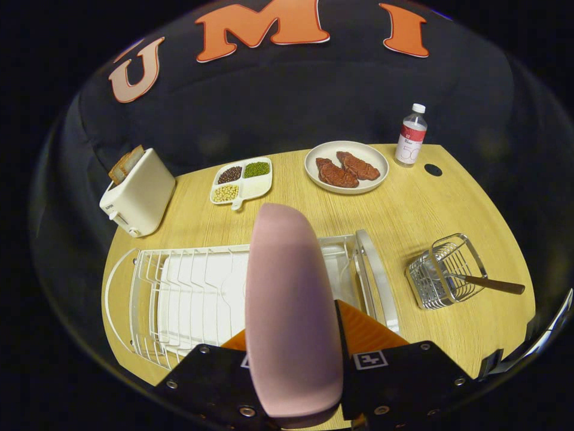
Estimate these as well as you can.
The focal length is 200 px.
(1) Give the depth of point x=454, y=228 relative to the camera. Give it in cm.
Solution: 28.1 centimetres
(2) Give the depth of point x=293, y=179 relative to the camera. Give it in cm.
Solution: 43.1 centimetres
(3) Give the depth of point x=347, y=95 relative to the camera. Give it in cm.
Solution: 41.2 centimetres
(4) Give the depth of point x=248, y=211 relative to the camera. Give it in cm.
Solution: 38.9 centimetres
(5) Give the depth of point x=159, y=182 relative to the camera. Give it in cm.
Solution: 41.5 centimetres
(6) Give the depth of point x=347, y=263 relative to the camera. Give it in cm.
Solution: 27.1 centimetres
